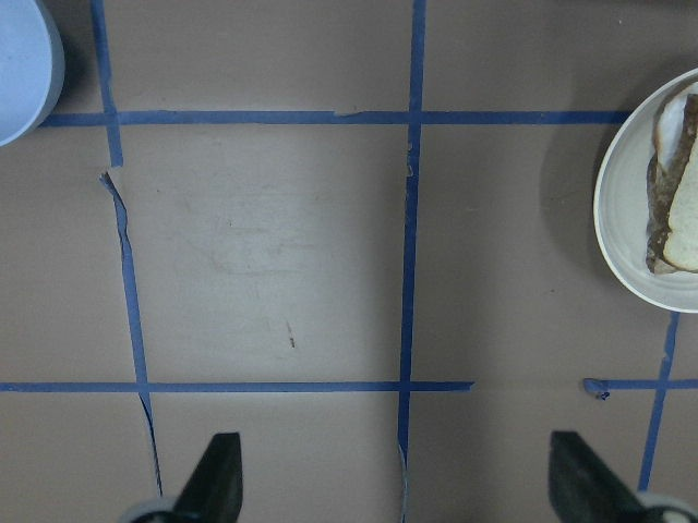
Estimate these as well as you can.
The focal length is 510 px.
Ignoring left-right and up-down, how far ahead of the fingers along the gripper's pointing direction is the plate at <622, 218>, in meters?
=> 0.265 m or so.
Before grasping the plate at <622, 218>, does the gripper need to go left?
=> No.
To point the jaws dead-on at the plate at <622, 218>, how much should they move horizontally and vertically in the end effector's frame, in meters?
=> It's 0.207 m right and 0.065 m up in the gripper's frame.
